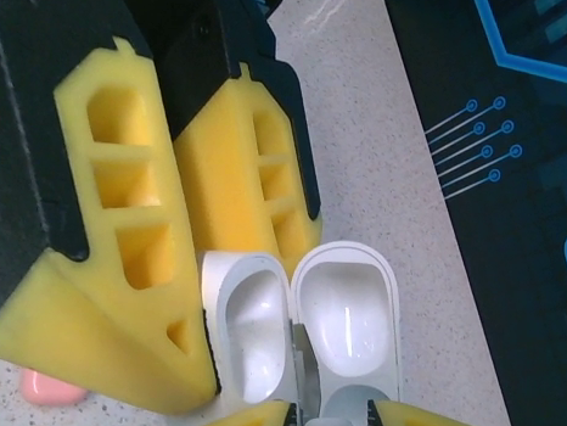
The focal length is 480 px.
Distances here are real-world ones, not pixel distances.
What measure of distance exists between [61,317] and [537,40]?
2.279 feet

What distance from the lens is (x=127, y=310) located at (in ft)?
0.24

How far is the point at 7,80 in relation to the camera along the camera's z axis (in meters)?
0.07

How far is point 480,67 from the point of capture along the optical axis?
676 mm

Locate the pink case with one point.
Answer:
(49,386)

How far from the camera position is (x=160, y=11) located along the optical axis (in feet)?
0.36

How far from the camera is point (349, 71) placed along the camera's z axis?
686mm

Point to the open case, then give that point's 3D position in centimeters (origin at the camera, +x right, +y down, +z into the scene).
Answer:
[347,317], at (1.3, 2.1, 9.6)

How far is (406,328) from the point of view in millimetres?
562

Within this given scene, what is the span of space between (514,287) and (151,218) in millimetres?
641

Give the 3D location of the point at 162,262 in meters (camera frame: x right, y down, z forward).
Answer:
(-0.021, 0.009, 0.084)

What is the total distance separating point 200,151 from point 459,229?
0.64 metres

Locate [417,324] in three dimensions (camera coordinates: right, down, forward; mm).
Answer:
(168, 139, 576)

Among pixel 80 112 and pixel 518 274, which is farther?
pixel 518 274

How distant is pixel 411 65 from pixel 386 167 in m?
0.22

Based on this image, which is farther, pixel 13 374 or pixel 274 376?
pixel 13 374

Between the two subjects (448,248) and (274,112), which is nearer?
(274,112)

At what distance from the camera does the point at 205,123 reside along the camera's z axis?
0.11m

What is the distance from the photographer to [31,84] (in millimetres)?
71
